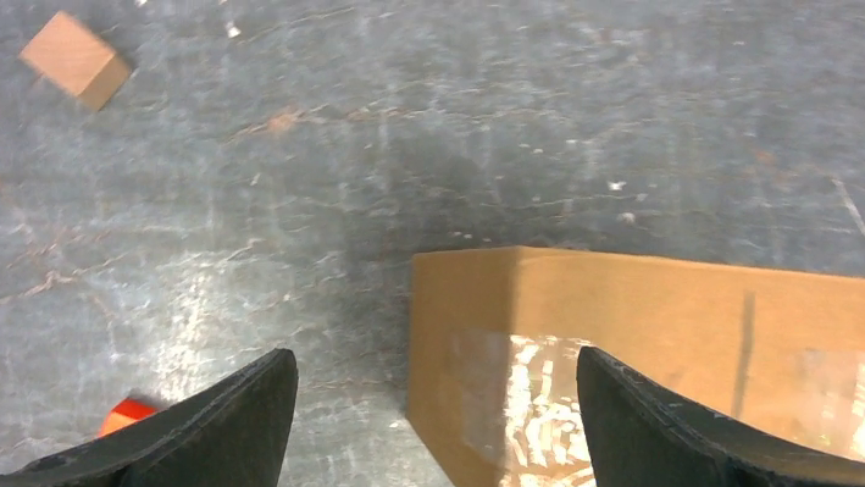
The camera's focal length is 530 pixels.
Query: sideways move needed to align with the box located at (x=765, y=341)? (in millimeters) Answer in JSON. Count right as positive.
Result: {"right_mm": 139}
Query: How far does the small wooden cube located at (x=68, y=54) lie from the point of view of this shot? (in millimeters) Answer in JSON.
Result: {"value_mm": 257}
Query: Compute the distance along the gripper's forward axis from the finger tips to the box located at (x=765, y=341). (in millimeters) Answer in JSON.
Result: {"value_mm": 44}
